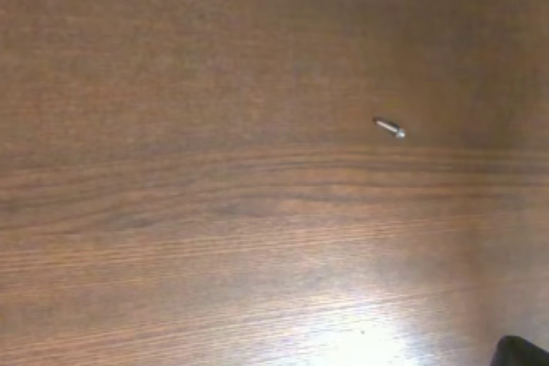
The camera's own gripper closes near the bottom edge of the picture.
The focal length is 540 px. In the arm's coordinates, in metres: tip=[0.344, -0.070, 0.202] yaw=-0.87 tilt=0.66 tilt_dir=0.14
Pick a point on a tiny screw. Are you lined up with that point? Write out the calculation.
Tiny screw: at (385, 125)
Spot straight below the gripper: (87, 260)
Gap right in the image ≈ 0.198 m
Gap up in the image ≈ 0.088 m
Image right, in the arm's axes = (cos(yaw), sin(yaw)) = (cos(-0.87), sin(-0.87)) = (0.645, -0.764)
Image up, in the arm's axes = (-sin(yaw), cos(yaw)) = (0.764, 0.645)
Move = gap right · image right + gap up · image up = 0.198 · (0.645, -0.764) + 0.088 · (0.764, 0.645) = (0.195, -0.095) m
Target = tip + move = (0.344, -0.070) + (0.195, -0.095) = (0.539, -0.165) m
Distance to move = √(0.195² + (-0.095)²) = 0.217 m
Lined up (within 0.02 m)? 0.217 ≥ 0.02, so no
